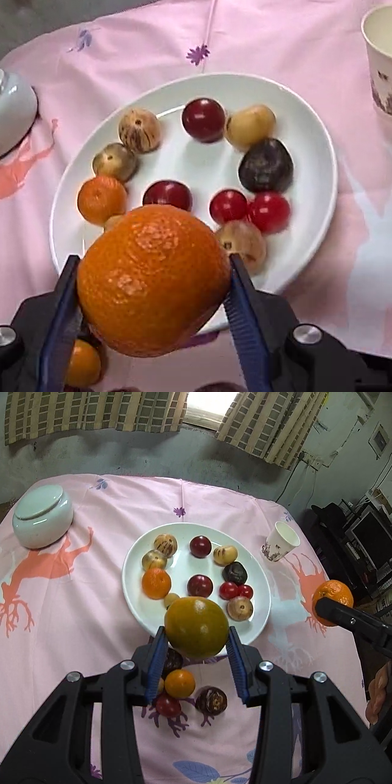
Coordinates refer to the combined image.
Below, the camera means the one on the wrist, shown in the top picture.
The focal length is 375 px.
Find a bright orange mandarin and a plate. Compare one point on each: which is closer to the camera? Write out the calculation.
Bright orange mandarin: pixel (153, 278), depth ≈ 9.6 cm
Plate: pixel (320, 162), depth ≈ 27.5 cm
Depths: 9.6 < 27.5
Closer to the camera: bright orange mandarin
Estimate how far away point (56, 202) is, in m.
0.359
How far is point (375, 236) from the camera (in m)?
0.242
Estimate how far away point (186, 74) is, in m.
0.431
